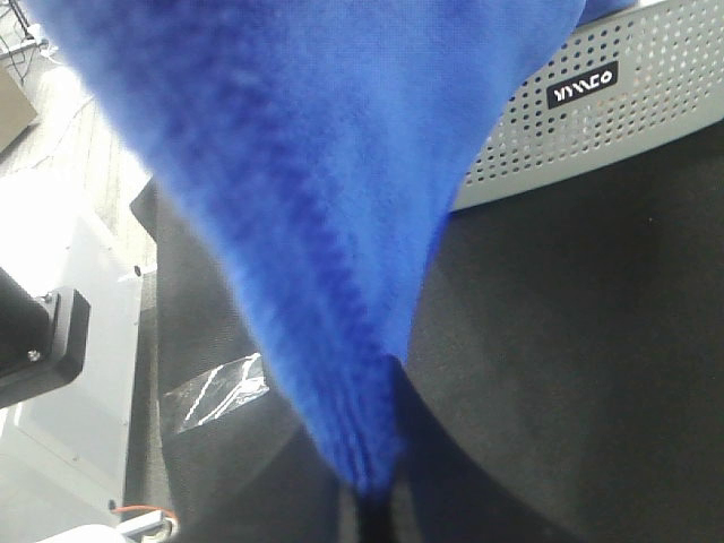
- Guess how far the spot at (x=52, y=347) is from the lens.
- Around 17.0 in.
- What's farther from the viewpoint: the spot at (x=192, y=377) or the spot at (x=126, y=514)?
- The spot at (x=126, y=514).
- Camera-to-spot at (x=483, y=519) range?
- Around 2.5 in.
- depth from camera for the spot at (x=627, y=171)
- Around 17.4 in.
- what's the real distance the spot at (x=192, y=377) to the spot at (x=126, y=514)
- Around 25.6 in.
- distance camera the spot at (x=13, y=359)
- Around 16.6 in.
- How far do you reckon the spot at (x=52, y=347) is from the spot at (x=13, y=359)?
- Around 1.0 in.
